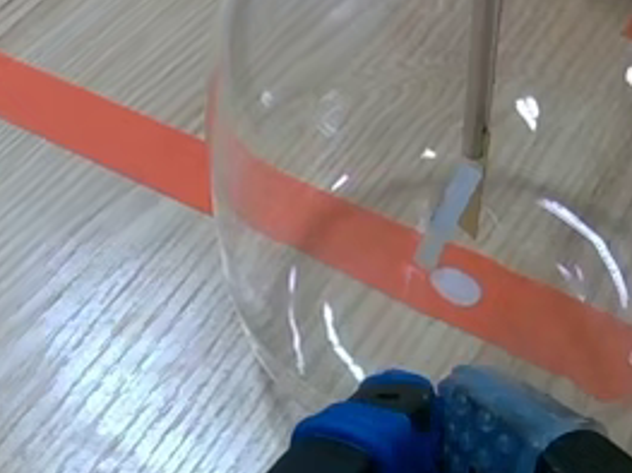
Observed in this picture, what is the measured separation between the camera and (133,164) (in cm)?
24.0

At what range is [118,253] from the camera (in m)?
0.22

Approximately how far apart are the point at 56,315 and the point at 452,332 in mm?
87

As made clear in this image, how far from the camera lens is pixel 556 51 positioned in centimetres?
26.1

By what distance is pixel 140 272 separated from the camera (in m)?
0.22

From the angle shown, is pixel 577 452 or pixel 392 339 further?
pixel 392 339

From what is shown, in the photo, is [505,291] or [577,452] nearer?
[577,452]

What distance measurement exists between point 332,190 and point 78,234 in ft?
0.20

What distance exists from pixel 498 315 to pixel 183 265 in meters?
0.07

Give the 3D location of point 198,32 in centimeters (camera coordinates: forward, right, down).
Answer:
(27.3, -3.2, -5.5)

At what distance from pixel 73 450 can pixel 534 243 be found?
0.11 meters

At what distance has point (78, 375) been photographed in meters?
0.20

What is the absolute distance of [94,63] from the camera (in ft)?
0.87

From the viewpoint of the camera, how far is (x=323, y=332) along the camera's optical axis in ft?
0.65

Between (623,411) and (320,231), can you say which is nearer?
(623,411)

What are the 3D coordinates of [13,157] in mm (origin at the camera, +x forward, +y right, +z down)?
(242, -75, -19)

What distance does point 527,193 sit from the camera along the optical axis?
0.23 meters

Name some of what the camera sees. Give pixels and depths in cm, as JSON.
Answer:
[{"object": "flask", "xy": [308, 212], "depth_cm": 22.1}]
